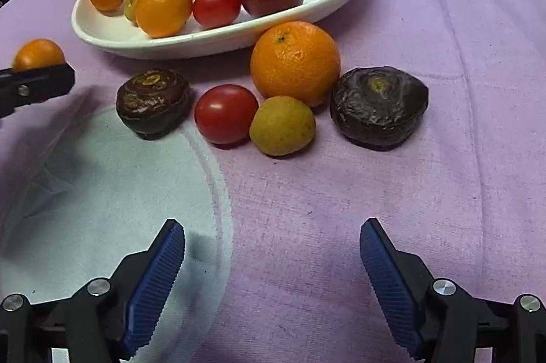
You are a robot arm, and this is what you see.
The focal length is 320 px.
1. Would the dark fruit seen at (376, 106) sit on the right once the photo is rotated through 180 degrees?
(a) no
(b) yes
a
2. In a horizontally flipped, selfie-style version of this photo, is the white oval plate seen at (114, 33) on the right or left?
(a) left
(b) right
b
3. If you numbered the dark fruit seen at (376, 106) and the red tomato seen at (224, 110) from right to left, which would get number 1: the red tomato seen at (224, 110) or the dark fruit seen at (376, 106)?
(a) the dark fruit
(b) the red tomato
a
